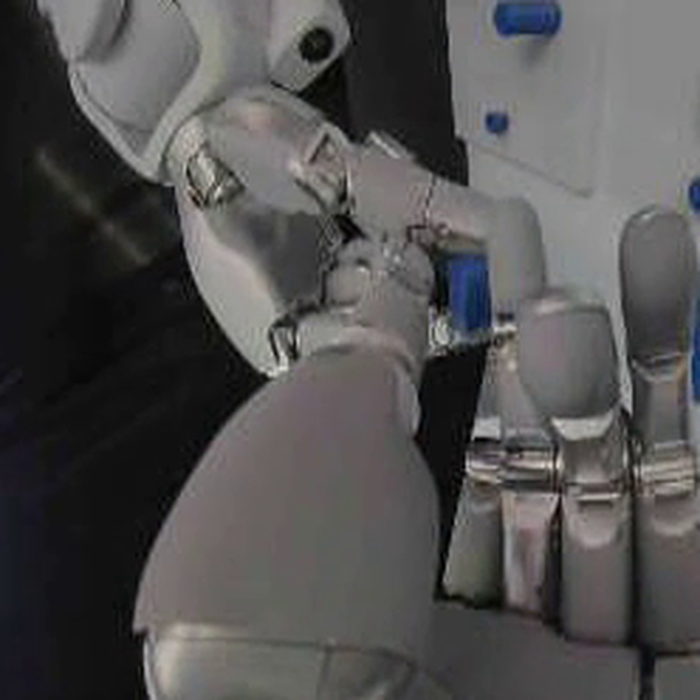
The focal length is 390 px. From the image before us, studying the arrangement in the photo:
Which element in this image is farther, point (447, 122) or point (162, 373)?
point (162, 373)

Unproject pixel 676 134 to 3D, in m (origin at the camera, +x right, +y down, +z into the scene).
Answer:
(0.138, -0.082, 0.119)

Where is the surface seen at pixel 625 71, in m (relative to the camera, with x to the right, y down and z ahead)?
(0.123, -0.110, 0.133)

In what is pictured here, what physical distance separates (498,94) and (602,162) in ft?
0.264

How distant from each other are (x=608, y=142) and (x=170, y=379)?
1.230 metres

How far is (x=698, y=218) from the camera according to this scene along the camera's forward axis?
12.3 centimetres

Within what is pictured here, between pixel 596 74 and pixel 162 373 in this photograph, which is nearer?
pixel 596 74

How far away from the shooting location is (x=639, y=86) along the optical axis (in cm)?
12.9

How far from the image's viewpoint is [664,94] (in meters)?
0.118

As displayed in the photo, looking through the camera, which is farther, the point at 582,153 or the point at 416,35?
the point at 416,35

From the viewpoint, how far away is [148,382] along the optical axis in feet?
3.863

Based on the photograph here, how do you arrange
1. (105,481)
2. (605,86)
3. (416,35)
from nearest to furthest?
(605,86) < (416,35) < (105,481)

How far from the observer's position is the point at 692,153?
11.5 centimetres

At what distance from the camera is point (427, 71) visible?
29.8 centimetres

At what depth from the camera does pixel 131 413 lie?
109.3 cm

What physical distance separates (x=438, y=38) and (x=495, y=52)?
0.280 feet

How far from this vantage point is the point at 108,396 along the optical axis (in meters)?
1.174

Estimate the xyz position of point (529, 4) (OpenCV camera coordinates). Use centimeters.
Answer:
(8.1, -14.2, 15.0)

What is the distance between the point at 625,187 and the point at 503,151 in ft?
0.291

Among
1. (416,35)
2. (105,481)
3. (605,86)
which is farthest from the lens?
(105,481)

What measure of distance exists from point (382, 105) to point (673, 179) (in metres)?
0.323

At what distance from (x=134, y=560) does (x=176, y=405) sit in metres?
0.401

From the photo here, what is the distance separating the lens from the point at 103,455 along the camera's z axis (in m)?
0.991
